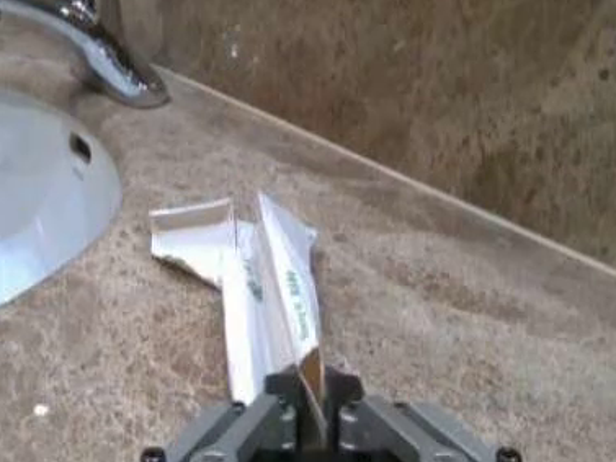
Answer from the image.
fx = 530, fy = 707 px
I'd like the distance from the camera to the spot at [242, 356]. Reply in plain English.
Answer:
From the viewpoint of this photo, the spot at [242, 356] is 24.4 cm away.
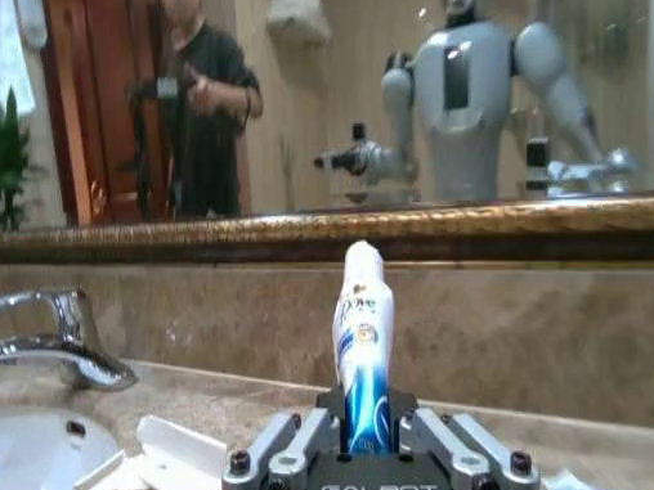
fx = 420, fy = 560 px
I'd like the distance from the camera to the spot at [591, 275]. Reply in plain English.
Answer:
From the viewpoint of this photo, the spot at [591, 275] is 40.5 cm away.
